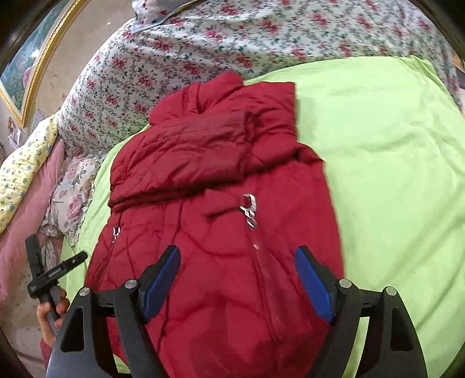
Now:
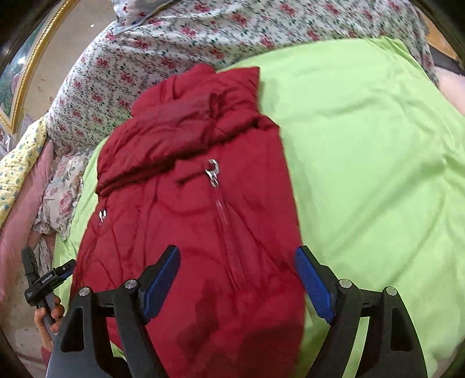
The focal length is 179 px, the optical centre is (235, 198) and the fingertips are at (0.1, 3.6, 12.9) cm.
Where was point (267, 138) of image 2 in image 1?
[311, 175]
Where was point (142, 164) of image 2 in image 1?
[164, 186]
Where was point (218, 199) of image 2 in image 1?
[257, 242]
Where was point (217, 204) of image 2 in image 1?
[255, 247]
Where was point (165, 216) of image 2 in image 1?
[192, 252]
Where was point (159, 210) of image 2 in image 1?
[184, 242]
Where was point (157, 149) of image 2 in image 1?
[182, 171]
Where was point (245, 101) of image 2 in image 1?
[284, 125]
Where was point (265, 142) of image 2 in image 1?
[309, 180]
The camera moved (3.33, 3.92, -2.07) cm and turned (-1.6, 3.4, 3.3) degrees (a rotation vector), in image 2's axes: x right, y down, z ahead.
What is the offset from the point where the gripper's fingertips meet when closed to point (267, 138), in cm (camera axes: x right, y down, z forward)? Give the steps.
Match in image 1: (311, 175)
Lens distortion: too large to triangulate
Depth by eye ≈ 20.5 cm
Right of the camera ≈ 3.8 cm
Down from the camera ≈ -7.2 cm
Offset = (right, down, depth) − fingertips = (3.8, -7.2, 20.5) − (0.1, 3.6, 12.9) = (3.7, -10.8, 7.6) cm
Is that point where the fingertips would close? no
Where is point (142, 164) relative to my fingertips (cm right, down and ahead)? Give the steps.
Match in image 1: (164, 186)
Lens distortion: too large to triangulate
Depth by eye ≈ 28.1 cm
Right of the camera ≈ -16.4 cm
Down from the camera ≈ -6.0 cm
Offset = (right, down, depth) − fingertips = (-16.4, -6.0, 28.1) − (0.1, 3.6, 12.9) = (-16.5, -9.6, 15.2) cm
Is that point where the fingertips would close? no
